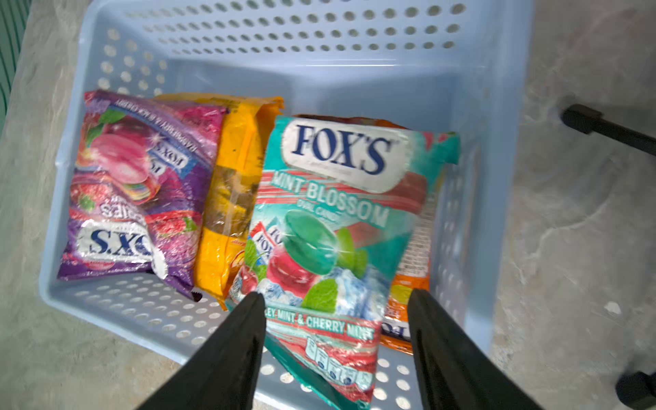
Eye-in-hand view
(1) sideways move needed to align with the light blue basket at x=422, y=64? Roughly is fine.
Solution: 8 centimeters to the right.
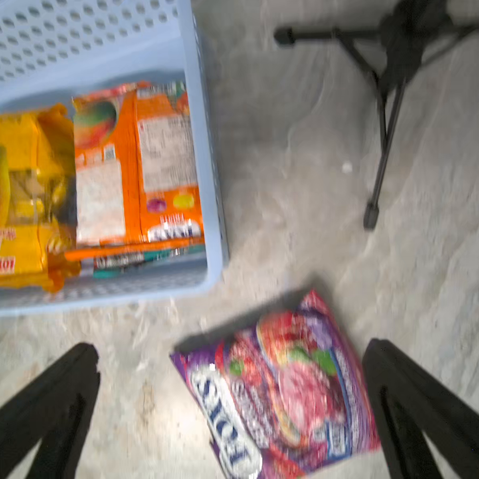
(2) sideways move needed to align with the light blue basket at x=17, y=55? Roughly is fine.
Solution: 22 centimeters to the left.
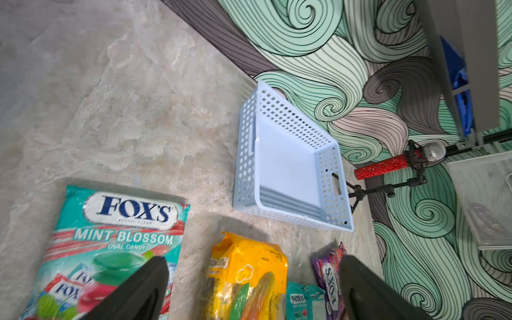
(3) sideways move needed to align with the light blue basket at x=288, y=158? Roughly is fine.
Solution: 10 centimeters to the right.
